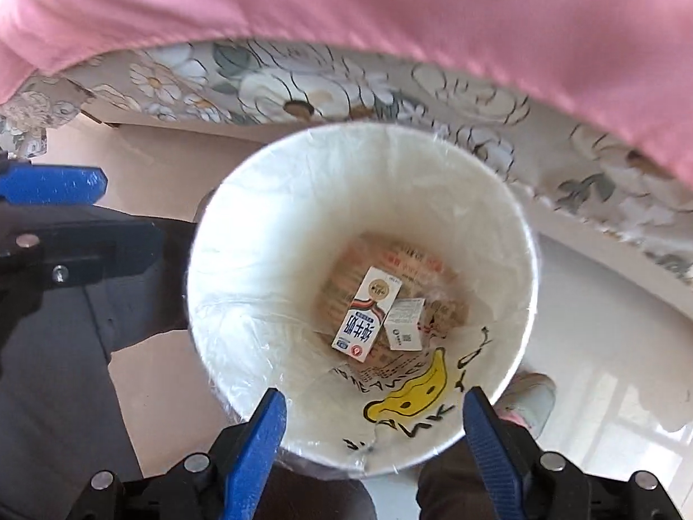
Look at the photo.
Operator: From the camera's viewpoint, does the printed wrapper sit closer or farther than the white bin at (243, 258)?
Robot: farther
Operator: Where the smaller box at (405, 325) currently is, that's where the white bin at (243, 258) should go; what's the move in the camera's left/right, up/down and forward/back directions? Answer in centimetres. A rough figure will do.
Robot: right: 16, then down: 7, then forward: 13
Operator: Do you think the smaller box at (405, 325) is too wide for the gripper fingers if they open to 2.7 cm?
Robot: Yes
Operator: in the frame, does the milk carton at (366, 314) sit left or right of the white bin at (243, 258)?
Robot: right
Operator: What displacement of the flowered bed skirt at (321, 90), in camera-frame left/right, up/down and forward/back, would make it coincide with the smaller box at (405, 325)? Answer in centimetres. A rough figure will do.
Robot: right: 8, then down: 18, then forward: 22
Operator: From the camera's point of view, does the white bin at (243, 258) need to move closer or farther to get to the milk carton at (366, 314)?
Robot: farther
